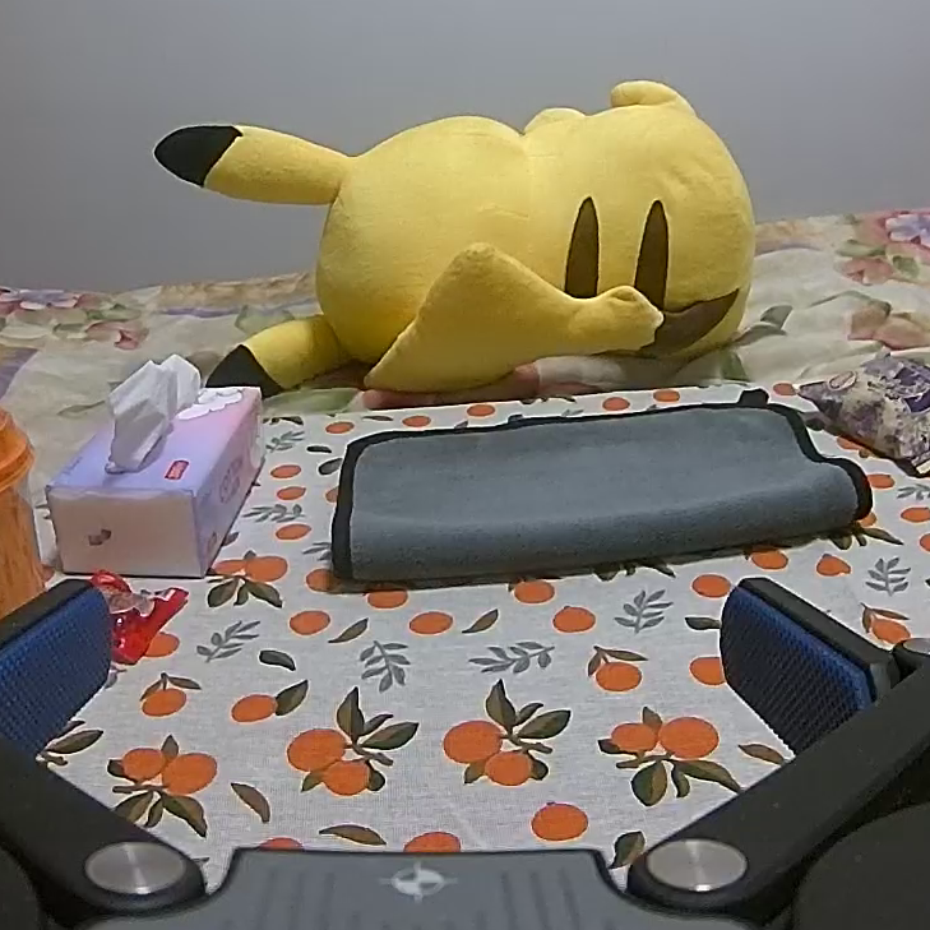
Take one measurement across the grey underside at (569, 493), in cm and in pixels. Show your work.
Real size ≈ 28.1 cm
Endpoints: (349, 517), (839, 465)
Apparent size = √((839 − 349)² + (517 − 465)²) = 493 px
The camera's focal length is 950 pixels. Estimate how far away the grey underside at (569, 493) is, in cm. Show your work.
Depth = focal length × real size ÷ apparent size = 950 × 28.1 ÷ 493 = 54.1 cm
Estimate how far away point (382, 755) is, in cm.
36.7
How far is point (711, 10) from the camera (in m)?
1.731
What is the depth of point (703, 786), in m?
0.330
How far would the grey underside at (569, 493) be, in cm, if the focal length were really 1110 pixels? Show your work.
Depth = focal length × real size ÷ apparent size = 1110 × 28.1 ÷ 493 = 63.3 cm
